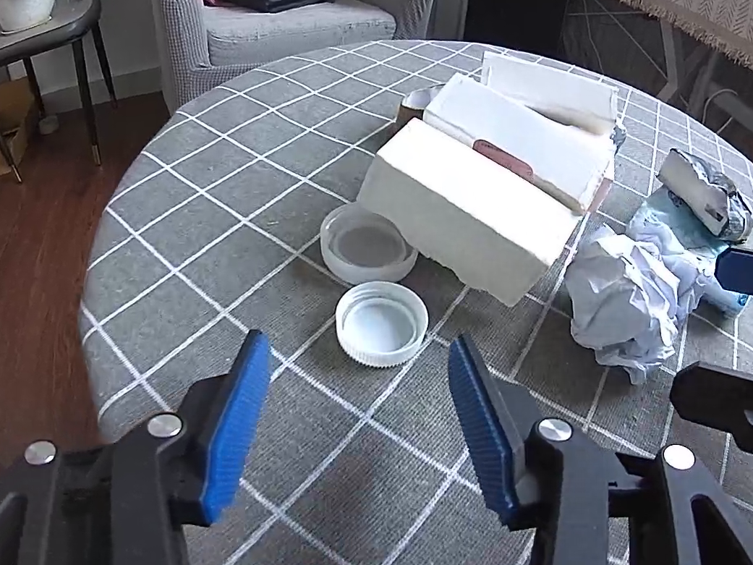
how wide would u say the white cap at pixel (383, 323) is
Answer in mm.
31 mm
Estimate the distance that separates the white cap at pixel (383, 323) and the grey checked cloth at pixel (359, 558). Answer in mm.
81 mm
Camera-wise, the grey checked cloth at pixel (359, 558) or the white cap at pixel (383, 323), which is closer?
the grey checked cloth
